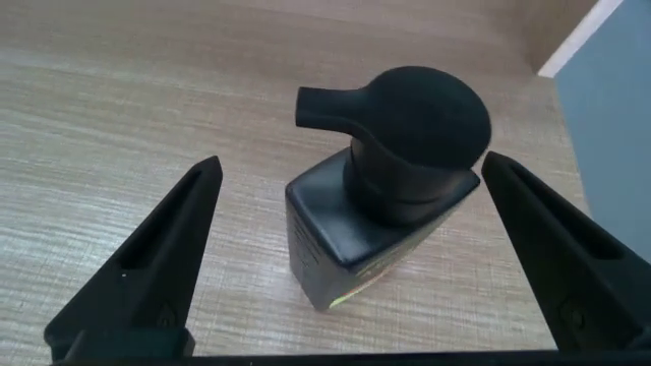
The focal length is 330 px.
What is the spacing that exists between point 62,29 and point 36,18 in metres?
0.026

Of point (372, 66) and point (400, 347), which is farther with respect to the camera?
point (372, 66)

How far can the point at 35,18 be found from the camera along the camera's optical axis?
266 mm

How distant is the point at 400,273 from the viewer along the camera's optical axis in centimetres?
19.3

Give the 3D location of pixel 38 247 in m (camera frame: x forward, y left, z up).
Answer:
(0.186, 0.159, -0.036)

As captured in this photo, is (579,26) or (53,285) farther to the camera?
(579,26)

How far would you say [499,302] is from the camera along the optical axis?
0.619 feet

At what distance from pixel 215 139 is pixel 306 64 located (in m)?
0.096

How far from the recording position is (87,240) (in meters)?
0.190

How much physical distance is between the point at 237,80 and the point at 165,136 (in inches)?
2.67

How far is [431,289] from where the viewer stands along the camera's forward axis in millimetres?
190

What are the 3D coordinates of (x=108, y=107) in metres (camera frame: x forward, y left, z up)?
(0.233, 0.150, 0.054)

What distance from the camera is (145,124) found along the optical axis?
0.749 feet

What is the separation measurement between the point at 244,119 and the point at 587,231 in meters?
0.204

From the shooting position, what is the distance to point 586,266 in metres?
0.073

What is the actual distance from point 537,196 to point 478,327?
0.117m

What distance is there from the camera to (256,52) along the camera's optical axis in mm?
266

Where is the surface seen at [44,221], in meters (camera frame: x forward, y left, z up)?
(0.193, 0.162, -0.022)

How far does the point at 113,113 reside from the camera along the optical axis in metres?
0.231

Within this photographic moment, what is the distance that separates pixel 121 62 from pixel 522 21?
352mm
